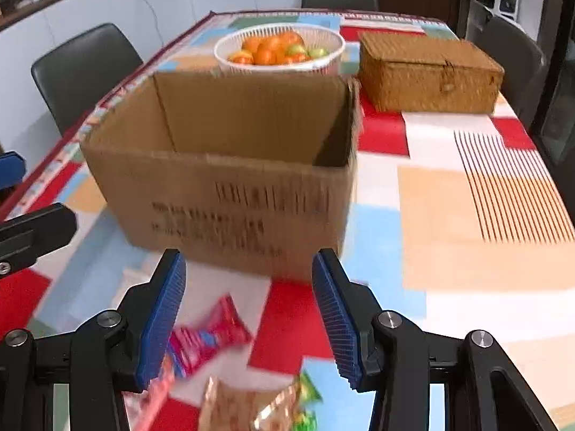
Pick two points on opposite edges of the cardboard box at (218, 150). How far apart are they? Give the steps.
Real size ≈ 19.7 cm
Edges: (210, 263), (225, 74)
Size in pixels = √((225 − 210)² + (263 − 74)²) = 190 px
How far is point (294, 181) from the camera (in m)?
0.21
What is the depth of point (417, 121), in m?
0.48
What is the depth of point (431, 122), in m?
0.48
